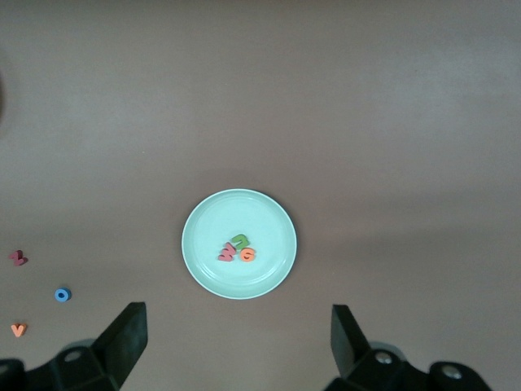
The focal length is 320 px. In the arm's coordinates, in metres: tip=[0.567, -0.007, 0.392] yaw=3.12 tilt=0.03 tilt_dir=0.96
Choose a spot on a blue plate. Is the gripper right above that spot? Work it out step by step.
Blue plate: at (234, 212)
Going straight down, the gripper lands at: (257, 201)
Offset right in the picture ≈ -0.041 m
Offset up in the picture ≈ -0.020 m
Picture right, in the arm's axes = (cos(yaw), sin(yaw)) = (cos(3.12), sin(3.12)) = (-1.000, 0.022)
Picture up, in the arm's axes = (-sin(yaw), cos(yaw)) = (-0.022, -1.000)
Move = offset right · picture right + offset up · picture up = -0.041 · (-1.000, 0.022) + (-0.020) · (-0.022, -1.000) = (0.041, 0.019) m
Target = tip + move = (0.567, -0.007) + (0.041, 0.019) = (0.608, 0.012) m
Distance to move = √(0.041² + 0.019²) = 0.045 m
Lined up (within 0.02 m)? 0.045 ≥ 0.02, so no
